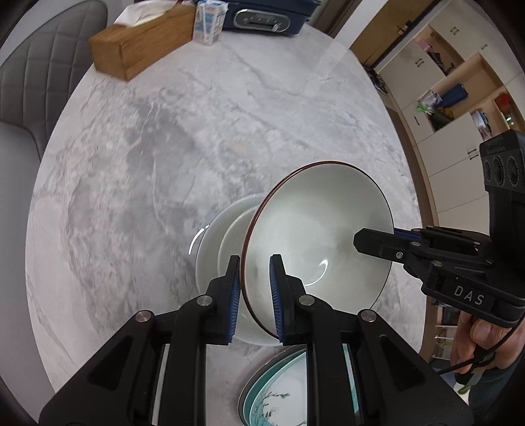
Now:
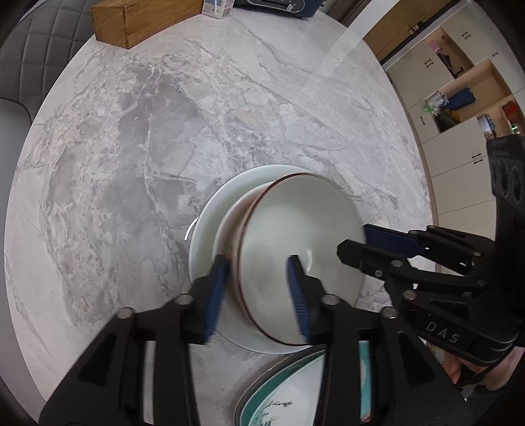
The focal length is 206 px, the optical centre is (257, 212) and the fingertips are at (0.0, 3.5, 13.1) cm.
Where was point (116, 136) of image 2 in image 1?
[125, 169]
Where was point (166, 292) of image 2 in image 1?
[177, 299]
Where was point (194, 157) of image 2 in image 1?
[195, 186]
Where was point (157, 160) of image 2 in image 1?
[163, 190]
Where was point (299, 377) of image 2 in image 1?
[293, 369]
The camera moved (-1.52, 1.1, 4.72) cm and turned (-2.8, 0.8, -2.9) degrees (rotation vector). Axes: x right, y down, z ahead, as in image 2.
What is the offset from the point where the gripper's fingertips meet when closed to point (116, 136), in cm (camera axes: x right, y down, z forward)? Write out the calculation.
Same point in image 1: (125, 169)
Lens distortion: too large to triangulate
Depth by eye ≈ 20.8 cm
Right of the camera ≈ -18.3 cm
Down from the camera ≈ -9.9 cm
Offset = (right, down, depth) - fingertips = (-18.3, -9.9, 20.8) - (0.0, 3.5, 13.1) = (-18.3, -13.4, 7.7) cm
Between the fingers? no
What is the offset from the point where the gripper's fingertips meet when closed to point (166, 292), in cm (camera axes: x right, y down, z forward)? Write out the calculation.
Same point in image 1: (177, 299)
Lens distortion: too large to triangulate
Depth by eye ≈ 19.4 cm
Right of the camera ≈ -9.8 cm
Down from the camera ≈ 8.6 cm
Offset = (right, down, depth) - fingertips = (-9.8, 8.6, 19.4) - (0.0, 3.5, 13.1) = (-9.8, 5.1, 6.3) cm
Between the fingers? no
